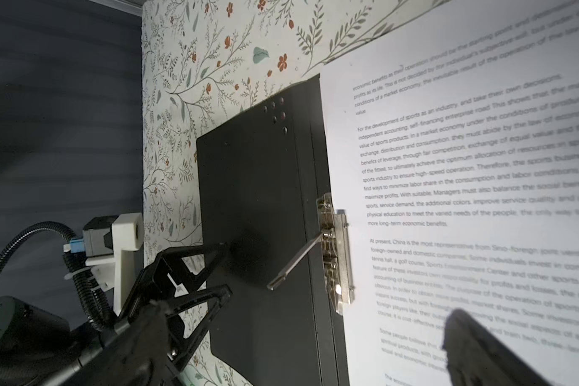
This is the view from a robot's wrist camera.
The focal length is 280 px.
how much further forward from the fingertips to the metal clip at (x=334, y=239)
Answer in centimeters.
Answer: 13.3 centimeters
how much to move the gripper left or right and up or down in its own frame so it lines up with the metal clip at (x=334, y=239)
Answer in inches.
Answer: right: 1.0 inches and down: 3.1 inches
